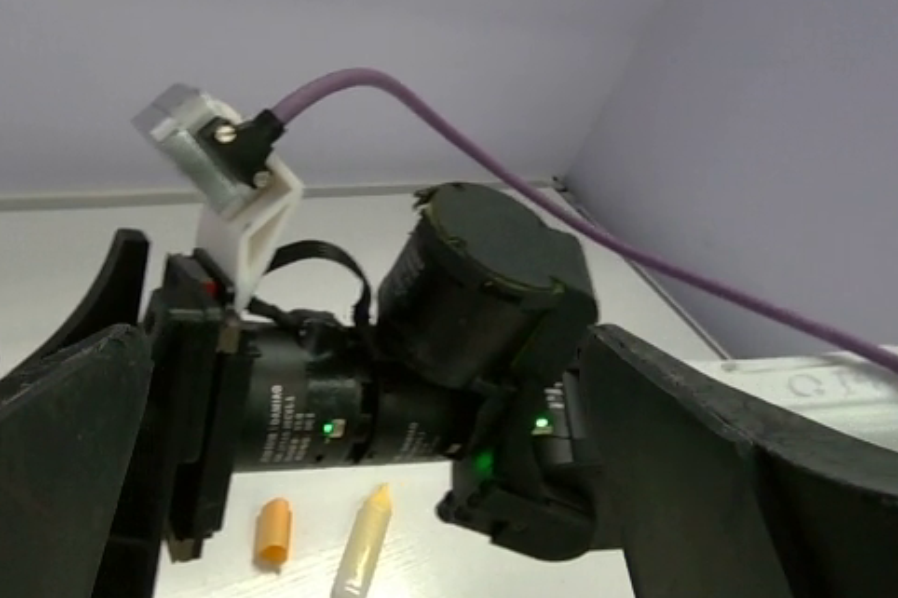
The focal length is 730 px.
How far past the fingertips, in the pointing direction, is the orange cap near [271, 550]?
The along-axis distance from the fingertips to the orange cap near [271, 550] works out to 7.8 centimetres.
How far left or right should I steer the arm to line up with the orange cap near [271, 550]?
Laterally, the orange cap near [271, 550] lies away from the gripper tips by 7.7 centimetres left.
